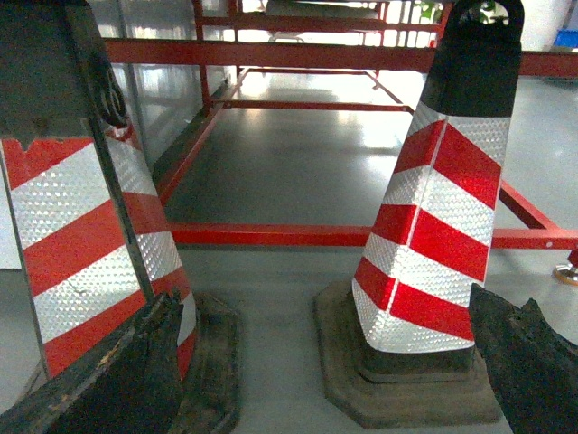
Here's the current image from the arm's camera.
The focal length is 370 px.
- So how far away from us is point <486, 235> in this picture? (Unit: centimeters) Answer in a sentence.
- Seen from the camera, point <486, 235> lies at a depth of 57.0 centimeters.
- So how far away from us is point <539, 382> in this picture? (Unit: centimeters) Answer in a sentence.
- Seen from the camera, point <539, 382> lies at a depth of 7.6 centimeters.
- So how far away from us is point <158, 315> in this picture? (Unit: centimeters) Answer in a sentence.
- Seen from the camera, point <158, 315> lies at a depth of 8.7 centimeters.
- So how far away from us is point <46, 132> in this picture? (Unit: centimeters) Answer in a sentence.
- Seen from the camera, point <46, 132> lies at a depth of 39.2 centimeters.
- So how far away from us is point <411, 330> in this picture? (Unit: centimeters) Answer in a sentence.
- Seen from the camera, point <411, 330> lies at a depth of 63.6 centimeters.
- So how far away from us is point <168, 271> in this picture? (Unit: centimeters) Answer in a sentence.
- Seen from the camera, point <168, 271> lies at a depth of 56.6 centimeters.
